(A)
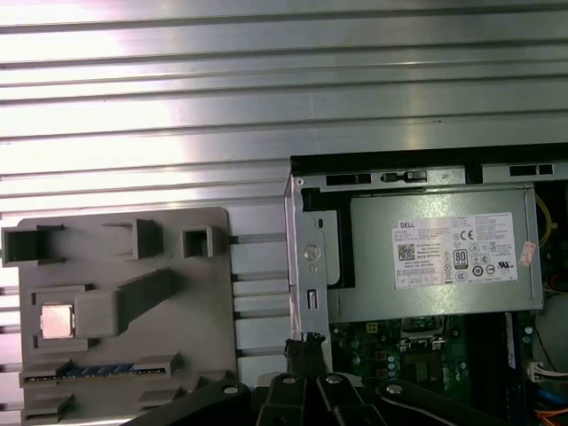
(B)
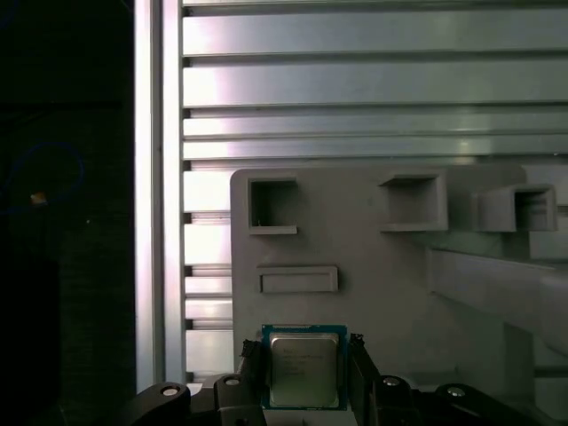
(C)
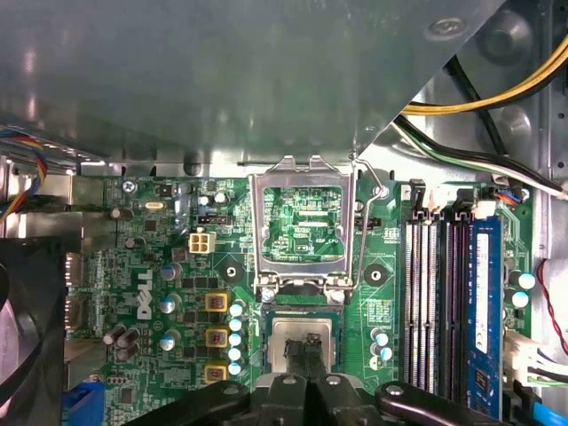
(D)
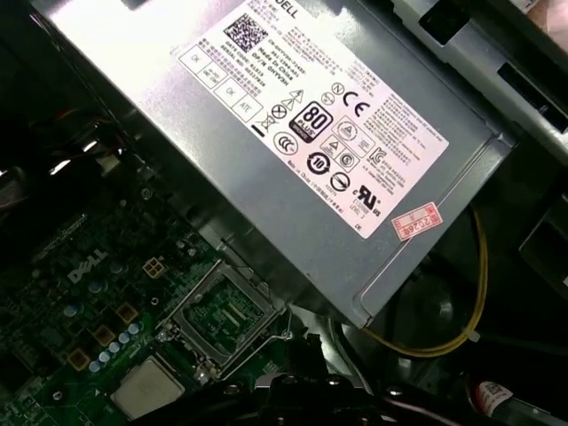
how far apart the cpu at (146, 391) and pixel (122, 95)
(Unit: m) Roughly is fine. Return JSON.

{"estimate_m": 0.18}

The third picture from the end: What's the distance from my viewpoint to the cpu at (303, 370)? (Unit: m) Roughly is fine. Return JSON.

{"estimate_m": 0.15}

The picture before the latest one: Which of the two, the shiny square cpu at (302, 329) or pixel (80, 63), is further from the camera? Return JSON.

{"estimate": "shiny square cpu at (302, 329)"}

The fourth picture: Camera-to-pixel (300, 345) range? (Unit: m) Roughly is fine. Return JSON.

{"estimate_m": 0.14}

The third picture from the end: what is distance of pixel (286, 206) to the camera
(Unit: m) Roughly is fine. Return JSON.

{"estimate_m": 0.26}

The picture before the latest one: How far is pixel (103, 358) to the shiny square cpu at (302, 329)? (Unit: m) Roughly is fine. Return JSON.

{"estimate_m": 0.11}

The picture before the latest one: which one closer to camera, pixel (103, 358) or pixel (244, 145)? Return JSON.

{"estimate": "pixel (244, 145)"}

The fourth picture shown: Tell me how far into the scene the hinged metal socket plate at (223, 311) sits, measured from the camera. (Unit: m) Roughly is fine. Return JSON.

{"estimate_m": 0.23}

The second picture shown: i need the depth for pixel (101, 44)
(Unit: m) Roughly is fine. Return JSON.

{"estimate_m": 1.13}

